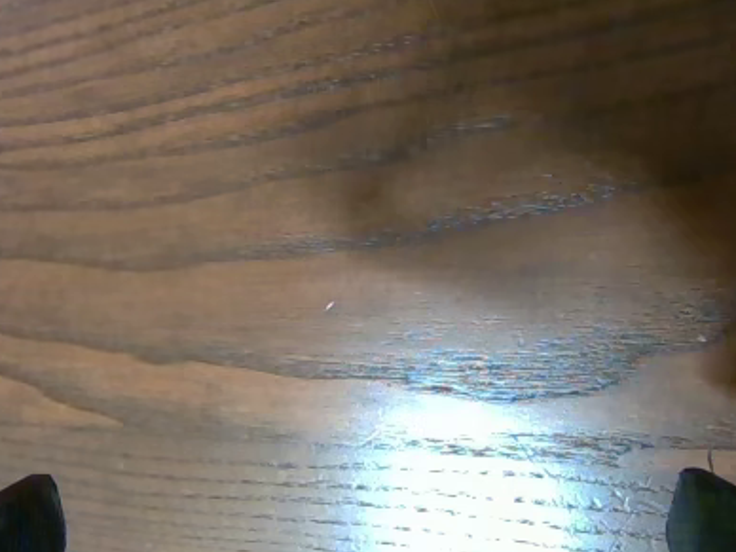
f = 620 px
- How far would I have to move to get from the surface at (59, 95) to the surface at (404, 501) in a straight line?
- 13.9 cm.
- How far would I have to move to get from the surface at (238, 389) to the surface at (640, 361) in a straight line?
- 9.6 cm.
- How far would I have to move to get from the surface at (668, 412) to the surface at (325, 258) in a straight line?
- 7.7 cm.
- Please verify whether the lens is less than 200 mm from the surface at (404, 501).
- Yep.
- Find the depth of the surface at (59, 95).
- 16.6 cm.
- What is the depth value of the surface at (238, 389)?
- 15.9 cm.
